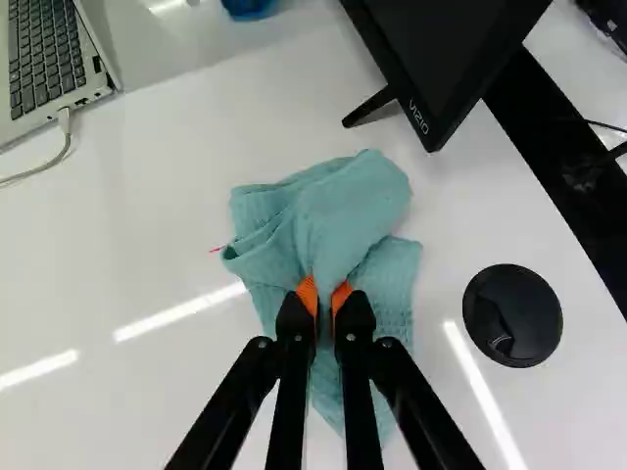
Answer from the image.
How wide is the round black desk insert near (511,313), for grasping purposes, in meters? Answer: 0.091 m
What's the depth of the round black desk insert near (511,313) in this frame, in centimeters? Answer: 20.7 cm
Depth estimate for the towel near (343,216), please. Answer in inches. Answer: 6.8 in
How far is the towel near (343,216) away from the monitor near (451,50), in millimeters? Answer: 121 mm
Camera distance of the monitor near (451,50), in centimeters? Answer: 14.1 cm
